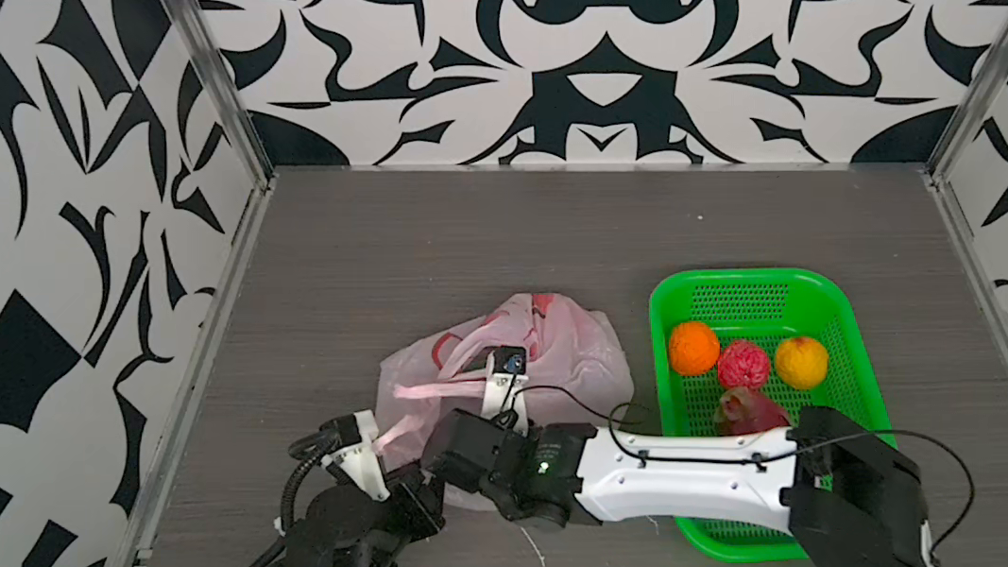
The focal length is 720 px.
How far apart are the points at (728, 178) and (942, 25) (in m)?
0.404
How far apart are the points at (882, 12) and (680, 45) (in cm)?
30.1
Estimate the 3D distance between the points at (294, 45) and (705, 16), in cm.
62.7
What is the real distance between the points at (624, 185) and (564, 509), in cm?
72.4
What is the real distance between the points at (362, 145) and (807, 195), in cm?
78.9
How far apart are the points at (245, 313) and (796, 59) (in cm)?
94.7
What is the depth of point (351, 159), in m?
1.285
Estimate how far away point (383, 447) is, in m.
0.645
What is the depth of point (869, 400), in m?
0.870
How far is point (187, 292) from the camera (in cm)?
106.8
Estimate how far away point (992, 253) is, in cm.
116.7
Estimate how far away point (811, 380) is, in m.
0.936
